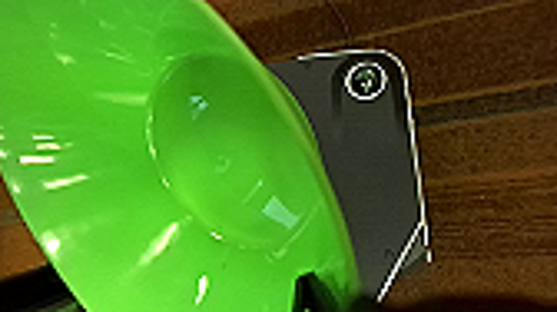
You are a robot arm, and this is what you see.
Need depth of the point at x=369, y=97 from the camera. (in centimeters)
41.9 centimeters.

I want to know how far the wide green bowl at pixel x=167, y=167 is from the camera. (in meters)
0.185 meters.

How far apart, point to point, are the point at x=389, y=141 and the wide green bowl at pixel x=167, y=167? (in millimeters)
314 millimeters.

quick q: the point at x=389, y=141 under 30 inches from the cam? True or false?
True.

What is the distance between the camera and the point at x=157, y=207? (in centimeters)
18.3 centimeters.

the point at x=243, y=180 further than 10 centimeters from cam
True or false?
True.

